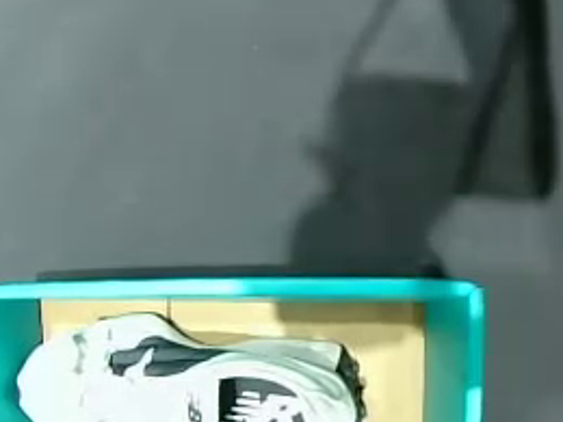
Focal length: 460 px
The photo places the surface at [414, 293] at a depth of 8.6 in.
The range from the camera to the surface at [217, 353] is 11.8 in.
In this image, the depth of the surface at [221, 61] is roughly 16.1 in.
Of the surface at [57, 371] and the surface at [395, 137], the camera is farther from the surface at [395, 137].
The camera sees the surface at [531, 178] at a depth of 13.8 in.
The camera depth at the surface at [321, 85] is 15.4 in.
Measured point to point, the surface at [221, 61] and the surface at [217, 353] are 10.1 in apart.
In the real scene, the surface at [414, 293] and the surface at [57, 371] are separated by 10.6 in, point to point.
